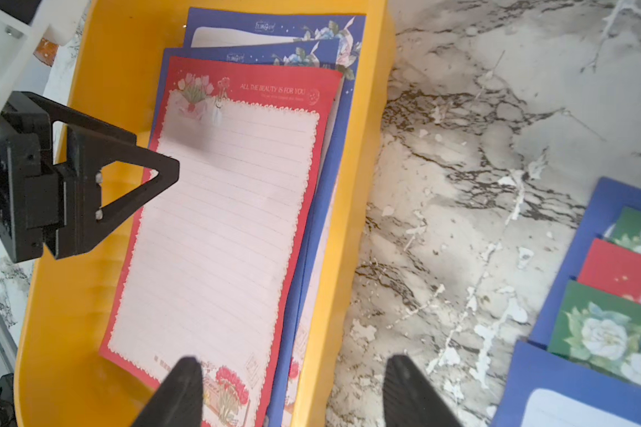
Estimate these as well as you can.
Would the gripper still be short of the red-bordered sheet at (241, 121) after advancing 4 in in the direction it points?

yep

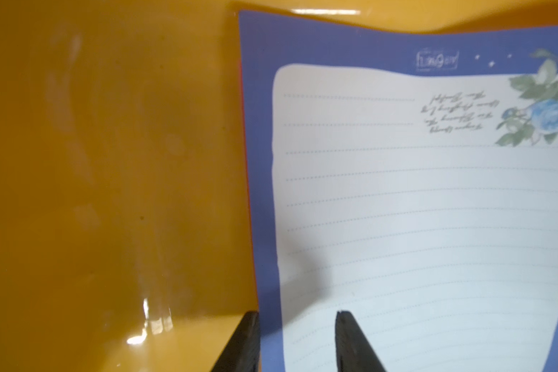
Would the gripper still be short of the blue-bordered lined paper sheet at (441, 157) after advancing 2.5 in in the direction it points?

nope

